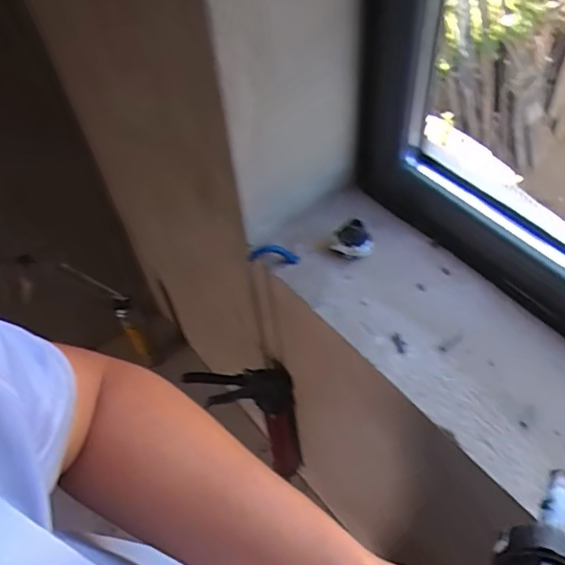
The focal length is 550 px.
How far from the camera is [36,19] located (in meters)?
0.864

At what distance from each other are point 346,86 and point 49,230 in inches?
39.19

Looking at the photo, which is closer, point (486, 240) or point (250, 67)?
point (250, 67)

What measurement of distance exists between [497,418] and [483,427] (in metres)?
0.022

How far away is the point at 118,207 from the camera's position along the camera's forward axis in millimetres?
1392

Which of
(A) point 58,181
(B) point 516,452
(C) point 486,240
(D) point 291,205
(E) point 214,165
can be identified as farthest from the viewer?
(A) point 58,181

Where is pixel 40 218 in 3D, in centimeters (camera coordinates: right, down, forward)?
(-61.5, -16.2, 143.5)

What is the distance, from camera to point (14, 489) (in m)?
0.206

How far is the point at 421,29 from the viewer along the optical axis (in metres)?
0.727

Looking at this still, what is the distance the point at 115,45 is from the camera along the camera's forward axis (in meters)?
0.813

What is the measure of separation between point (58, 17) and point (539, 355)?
811mm

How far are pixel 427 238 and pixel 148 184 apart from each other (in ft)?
2.266

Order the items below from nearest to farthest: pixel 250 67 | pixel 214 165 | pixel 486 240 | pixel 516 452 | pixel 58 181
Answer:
pixel 516 452, pixel 250 67, pixel 486 240, pixel 214 165, pixel 58 181

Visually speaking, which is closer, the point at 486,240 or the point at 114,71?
the point at 486,240

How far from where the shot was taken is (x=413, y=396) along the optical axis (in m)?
0.680

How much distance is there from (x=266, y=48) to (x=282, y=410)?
2.287 ft

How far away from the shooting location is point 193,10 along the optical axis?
678mm

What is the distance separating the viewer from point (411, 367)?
710mm

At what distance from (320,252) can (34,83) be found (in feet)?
2.211

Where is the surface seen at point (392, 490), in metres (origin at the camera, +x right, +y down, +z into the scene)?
(0.211, 0.400, 1.033)

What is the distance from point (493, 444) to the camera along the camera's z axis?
0.633 metres

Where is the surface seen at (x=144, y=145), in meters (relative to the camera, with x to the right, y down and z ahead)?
(-0.279, -0.277, 1.145)

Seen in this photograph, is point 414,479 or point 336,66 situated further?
point 414,479
